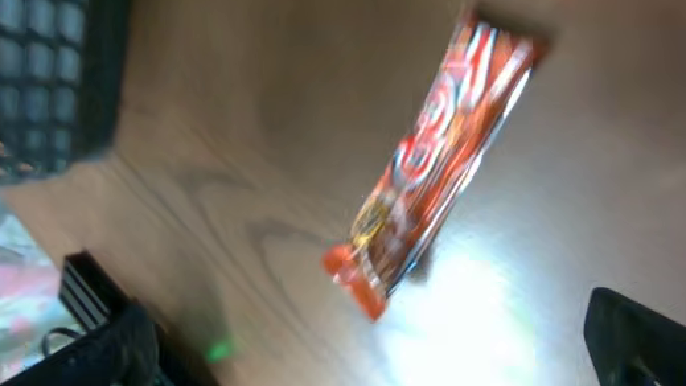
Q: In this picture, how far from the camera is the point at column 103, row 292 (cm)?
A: approximately 46.6 centimetres
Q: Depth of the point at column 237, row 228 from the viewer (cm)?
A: approximately 35.3 centimetres
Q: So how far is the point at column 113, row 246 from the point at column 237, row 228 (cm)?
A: approximately 20.2 centimetres
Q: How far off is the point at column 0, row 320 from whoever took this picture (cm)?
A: approximately 89.8 centimetres
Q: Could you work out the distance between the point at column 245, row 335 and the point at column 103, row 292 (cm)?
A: approximately 20.2 centimetres
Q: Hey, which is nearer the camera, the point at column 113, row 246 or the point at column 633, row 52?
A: the point at column 633, row 52
